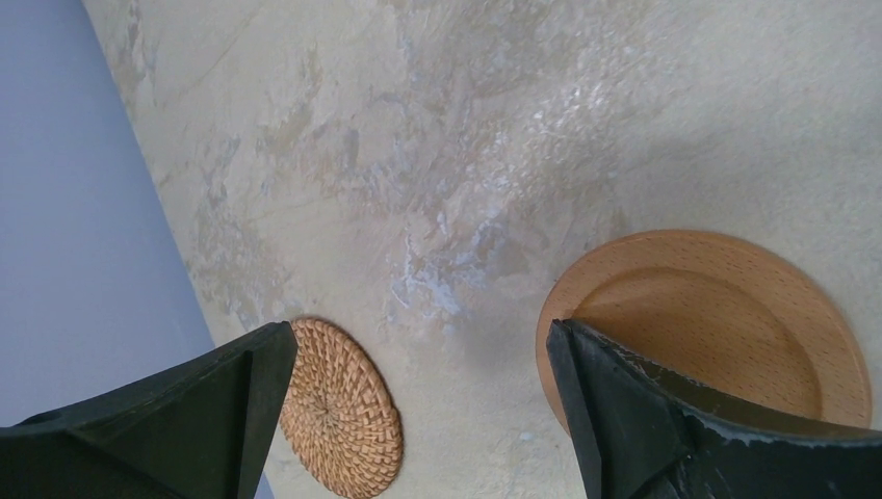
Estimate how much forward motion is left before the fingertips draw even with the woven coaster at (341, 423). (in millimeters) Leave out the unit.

14

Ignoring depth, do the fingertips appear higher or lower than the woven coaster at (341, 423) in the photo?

higher

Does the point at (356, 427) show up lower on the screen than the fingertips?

yes

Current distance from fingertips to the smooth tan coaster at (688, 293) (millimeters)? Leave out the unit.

82

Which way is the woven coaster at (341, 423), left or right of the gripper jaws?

left

